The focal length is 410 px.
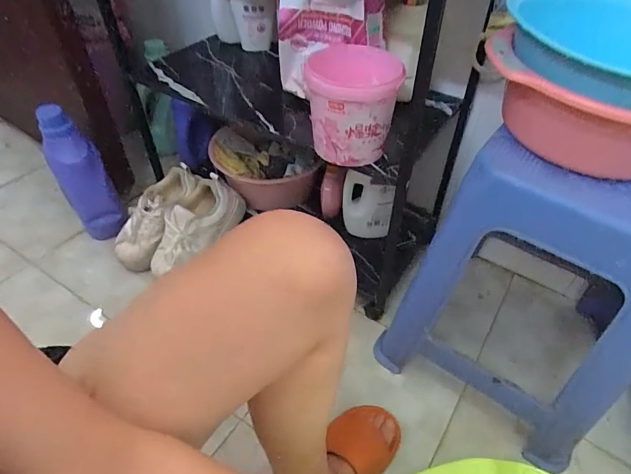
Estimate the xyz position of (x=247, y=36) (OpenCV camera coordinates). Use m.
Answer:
(-0.142, -0.420, 0.878)

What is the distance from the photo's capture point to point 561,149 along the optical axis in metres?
0.504

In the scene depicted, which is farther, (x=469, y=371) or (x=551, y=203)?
(x=469, y=371)

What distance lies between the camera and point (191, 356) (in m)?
0.332

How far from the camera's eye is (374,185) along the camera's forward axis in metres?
0.803

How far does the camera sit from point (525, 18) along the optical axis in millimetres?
524

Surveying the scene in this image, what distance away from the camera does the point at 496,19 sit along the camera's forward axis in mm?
594

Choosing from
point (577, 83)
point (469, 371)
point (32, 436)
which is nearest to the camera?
point (32, 436)

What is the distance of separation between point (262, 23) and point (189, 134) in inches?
12.21

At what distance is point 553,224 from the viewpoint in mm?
453

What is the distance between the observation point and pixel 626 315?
0.453 meters

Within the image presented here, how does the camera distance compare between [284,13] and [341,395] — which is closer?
[284,13]

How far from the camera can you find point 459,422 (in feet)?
2.337

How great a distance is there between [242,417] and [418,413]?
31.2 centimetres

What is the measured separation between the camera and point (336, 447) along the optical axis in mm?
625

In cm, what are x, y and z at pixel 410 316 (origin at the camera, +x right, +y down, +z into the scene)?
(18.3, 15.1, 77.2)

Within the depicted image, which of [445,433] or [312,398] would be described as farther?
[445,433]

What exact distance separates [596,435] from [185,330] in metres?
0.773

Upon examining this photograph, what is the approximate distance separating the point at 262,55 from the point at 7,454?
0.833 metres

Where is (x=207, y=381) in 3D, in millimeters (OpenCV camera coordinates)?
(-87, 117, 342)

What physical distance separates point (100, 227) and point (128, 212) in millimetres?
73

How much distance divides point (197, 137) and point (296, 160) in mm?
242

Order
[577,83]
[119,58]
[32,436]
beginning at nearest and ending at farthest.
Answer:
[32,436] < [577,83] < [119,58]
